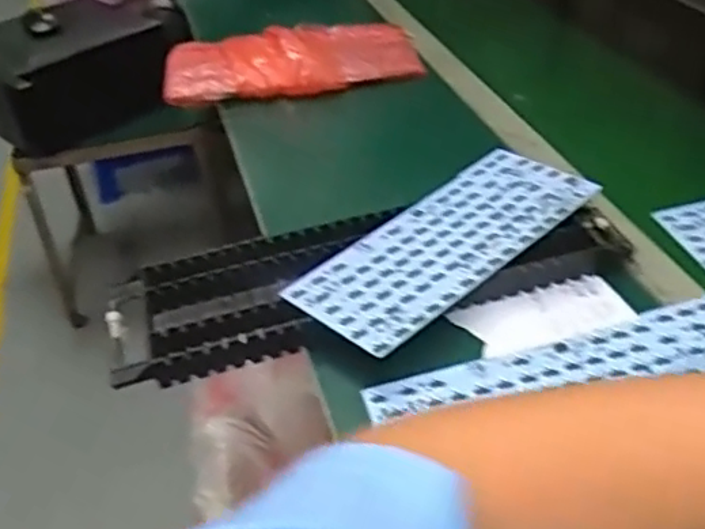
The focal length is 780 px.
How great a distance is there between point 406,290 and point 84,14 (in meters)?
1.510

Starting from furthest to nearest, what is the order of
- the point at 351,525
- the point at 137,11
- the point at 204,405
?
the point at 137,11 > the point at 204,405 > the point at 351,525

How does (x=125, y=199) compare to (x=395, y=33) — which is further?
(x=125, y=199)

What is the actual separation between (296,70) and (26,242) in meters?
1.114

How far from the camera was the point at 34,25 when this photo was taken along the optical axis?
1.669 metres

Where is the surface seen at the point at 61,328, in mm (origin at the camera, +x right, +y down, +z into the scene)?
(-733, 161, 1986)

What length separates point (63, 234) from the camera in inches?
77.15

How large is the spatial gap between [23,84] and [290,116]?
774 mm

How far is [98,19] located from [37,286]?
65.6 cm

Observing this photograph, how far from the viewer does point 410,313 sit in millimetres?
635

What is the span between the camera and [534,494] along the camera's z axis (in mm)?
326

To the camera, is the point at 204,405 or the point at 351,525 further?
the point at 204,405

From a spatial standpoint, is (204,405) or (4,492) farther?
(4,492)

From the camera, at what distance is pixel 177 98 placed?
1038mm

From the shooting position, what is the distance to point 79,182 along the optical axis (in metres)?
2.090

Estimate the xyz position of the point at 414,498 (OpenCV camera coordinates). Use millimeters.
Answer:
(23, 87, 292)

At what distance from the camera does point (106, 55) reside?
1.578m

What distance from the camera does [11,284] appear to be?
1.871m

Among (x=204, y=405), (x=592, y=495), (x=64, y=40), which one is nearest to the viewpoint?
(x=592, y=495)

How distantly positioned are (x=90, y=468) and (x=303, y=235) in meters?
1.623

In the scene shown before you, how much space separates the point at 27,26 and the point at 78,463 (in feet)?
3.654

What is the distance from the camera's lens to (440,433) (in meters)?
0.328

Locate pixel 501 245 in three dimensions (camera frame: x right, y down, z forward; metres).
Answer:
(0.134, -0.017, 0.699)
